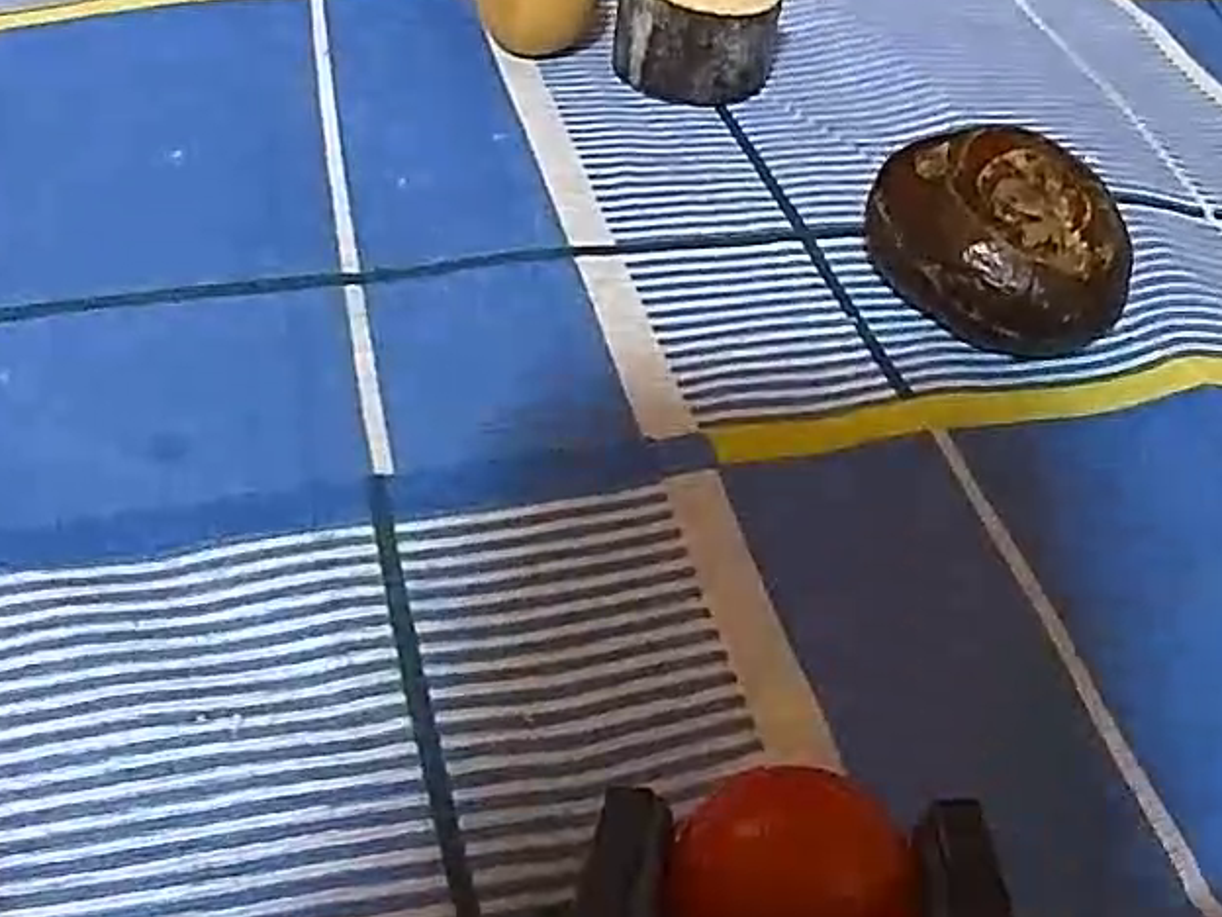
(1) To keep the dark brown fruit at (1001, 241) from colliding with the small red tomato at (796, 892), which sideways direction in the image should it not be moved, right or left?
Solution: left
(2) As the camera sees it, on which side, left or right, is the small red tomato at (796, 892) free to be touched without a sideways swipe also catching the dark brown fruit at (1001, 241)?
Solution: left
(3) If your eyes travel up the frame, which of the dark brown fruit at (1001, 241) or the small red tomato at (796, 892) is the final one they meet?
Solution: the dark brown fruit
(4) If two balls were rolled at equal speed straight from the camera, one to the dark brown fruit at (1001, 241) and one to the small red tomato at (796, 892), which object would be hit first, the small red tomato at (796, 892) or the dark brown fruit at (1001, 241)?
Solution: the small red tomato
